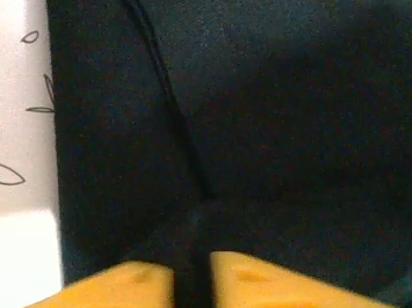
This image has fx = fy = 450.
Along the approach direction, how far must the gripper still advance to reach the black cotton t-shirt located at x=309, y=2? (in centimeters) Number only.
7.3
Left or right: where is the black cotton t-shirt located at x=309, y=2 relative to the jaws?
right
